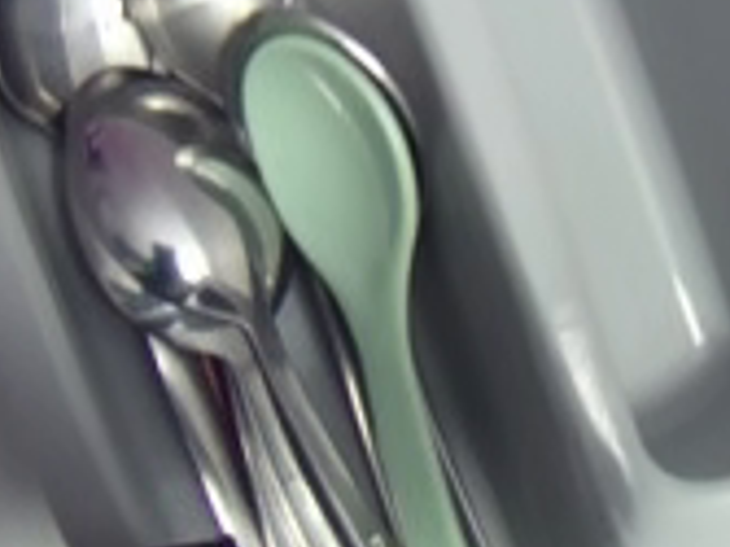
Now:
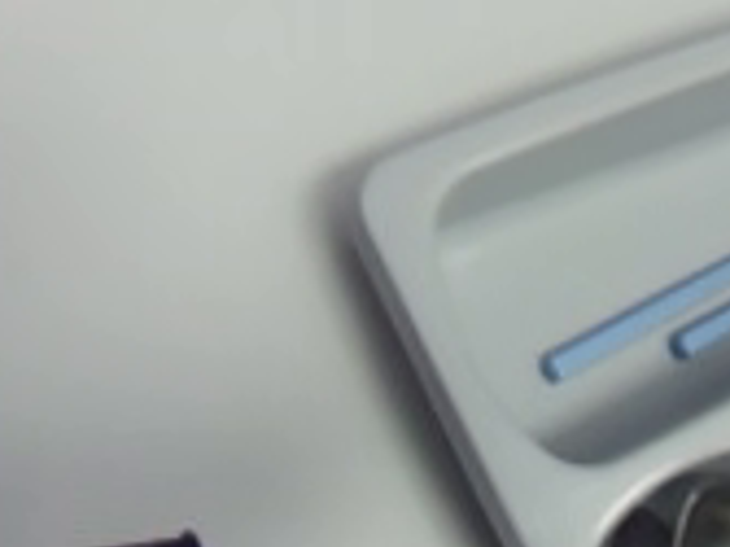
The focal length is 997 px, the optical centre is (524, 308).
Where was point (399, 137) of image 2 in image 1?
out of view
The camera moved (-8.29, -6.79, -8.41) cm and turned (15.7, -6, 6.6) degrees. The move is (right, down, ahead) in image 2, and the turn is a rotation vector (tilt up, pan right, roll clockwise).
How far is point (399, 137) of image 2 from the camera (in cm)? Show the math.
In image 1: out of view, so can't triangulate
Depth: about 25.7 cm
